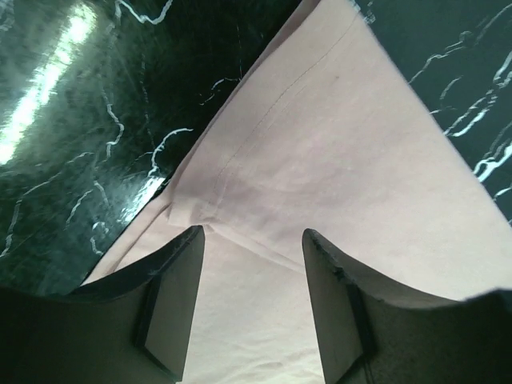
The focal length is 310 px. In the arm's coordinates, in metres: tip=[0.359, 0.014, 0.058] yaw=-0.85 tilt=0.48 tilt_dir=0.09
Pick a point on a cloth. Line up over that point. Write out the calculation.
Cloth: pixel (324, 144)
Where the gripper would land: (233, 196)
Gap right in the image ≈ 0.055 m
Gap up in the image ≈ 0.028 m
Image right, in the arm's axes = (cos(yaw), sin(yaw)) = (cos(-0.85), sin(-0.85)) = (0.660, -0.751)
Image up, in the arm's axes = (-sin(yaw), cos(yaw)) = (0.751, 0.660)
Move = gap right * image right + gap up * image up = 0.055 * (0.660, -0.751) + 0.028 * (0.751, 0.660) = (0.057, -0.023) m
Goal = tip + move = (0.359, 0.014) + (0.057, -0.023) = (0.416, -0.009) m
Length of the move = sqrt(0.057^2 + (-0.023)^2) = 0.061 m
Lined up before the move (within 0.02 m)? 0.061 >= 0.02, so no
